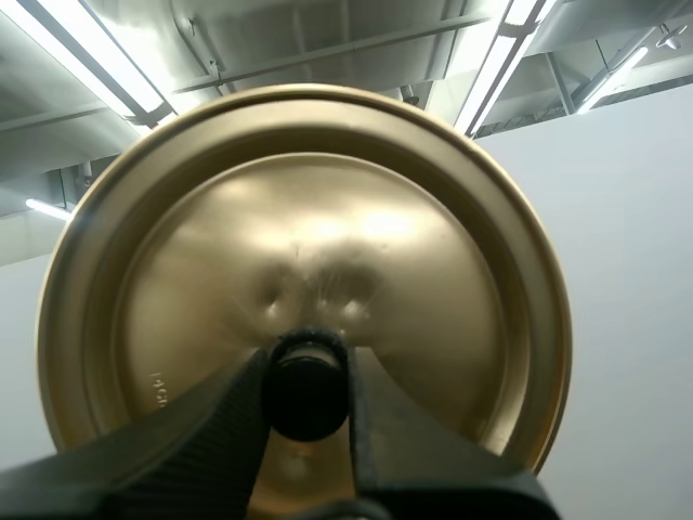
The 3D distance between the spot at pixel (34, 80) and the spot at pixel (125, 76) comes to 65 centimeters.
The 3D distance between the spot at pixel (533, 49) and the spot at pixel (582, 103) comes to 136 centimeters.
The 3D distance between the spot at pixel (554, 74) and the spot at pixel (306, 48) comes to 298 centimeters.
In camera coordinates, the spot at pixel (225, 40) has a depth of 225 centimeters.
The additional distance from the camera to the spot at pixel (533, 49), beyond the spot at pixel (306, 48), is 69 centimeters.
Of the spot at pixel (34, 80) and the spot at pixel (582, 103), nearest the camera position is the spot at pixel (34, 80).
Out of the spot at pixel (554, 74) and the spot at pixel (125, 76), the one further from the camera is the spot at pixel (554, 74).
